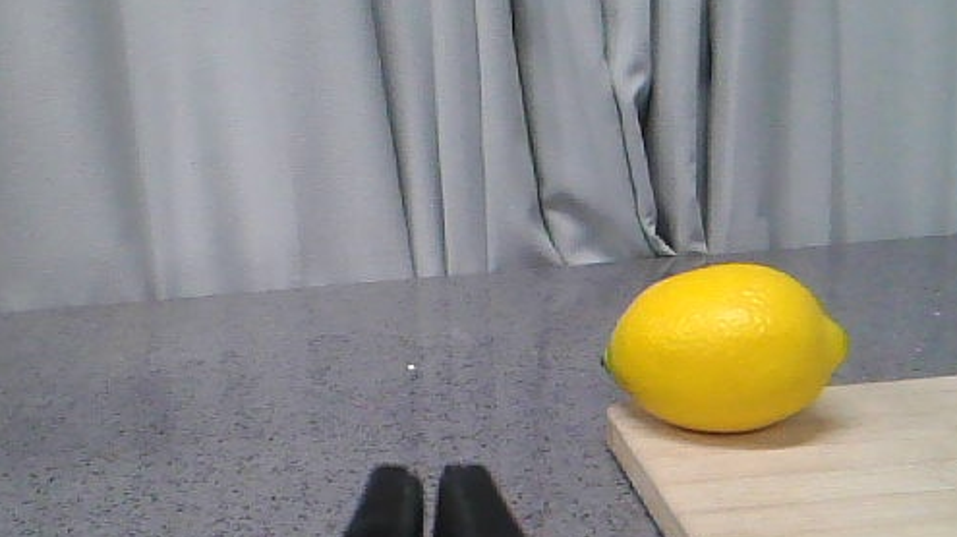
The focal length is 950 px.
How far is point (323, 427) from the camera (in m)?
0.46
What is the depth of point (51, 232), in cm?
69.4
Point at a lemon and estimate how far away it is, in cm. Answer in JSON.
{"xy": [724, 346], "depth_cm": 35.6}
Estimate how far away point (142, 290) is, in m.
0.72
